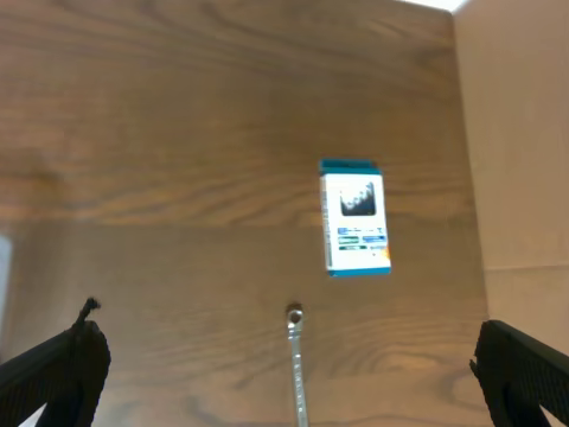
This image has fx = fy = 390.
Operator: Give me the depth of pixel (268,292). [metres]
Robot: 0.442 meters
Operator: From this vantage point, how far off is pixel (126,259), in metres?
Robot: 0.406 meters
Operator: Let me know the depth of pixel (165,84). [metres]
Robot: 0.451 meters
